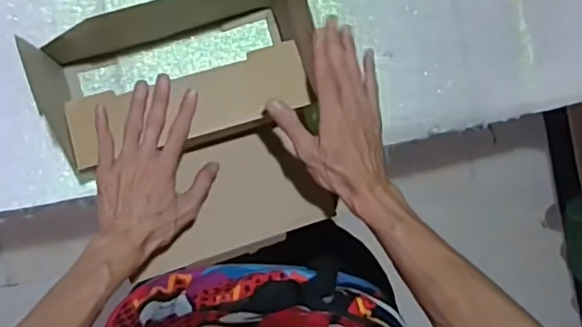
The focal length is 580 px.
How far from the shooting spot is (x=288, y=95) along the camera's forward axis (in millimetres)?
647

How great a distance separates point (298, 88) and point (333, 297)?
22.8 centimetres

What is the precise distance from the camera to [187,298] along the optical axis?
0.59 m

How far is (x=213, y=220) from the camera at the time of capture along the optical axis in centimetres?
73.8

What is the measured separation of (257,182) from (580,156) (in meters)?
0.96

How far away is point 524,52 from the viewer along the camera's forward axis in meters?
0.80

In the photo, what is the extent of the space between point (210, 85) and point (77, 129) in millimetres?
153

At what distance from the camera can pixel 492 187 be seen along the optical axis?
5.273ft

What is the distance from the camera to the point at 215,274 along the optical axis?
0.65m

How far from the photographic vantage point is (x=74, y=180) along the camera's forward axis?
0.72m

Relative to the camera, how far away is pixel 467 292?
1.661 ft

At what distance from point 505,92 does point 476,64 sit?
0.06 m

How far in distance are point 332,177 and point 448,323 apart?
18.0cm

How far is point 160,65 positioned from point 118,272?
290 millimetres

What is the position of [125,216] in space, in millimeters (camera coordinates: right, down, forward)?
(-169, 54, 580)

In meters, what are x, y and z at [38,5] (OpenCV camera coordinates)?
(-0.310, -0.193, 0.693)

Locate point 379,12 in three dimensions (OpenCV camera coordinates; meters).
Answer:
(0.114, -0.196, 0.762)

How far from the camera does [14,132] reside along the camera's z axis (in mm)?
686
